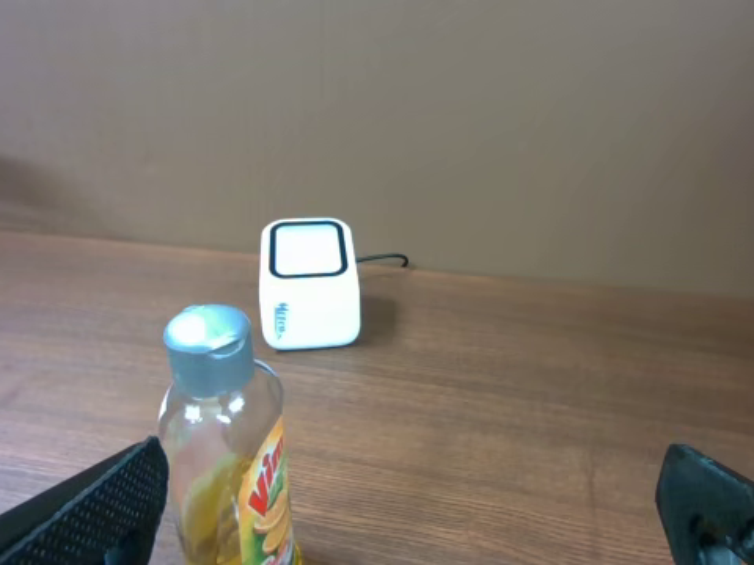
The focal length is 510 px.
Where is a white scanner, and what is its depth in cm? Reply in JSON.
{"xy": [311, 300], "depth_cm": 45.3}
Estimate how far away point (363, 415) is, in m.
0.393
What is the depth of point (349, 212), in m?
0.632
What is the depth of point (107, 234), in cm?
70.6
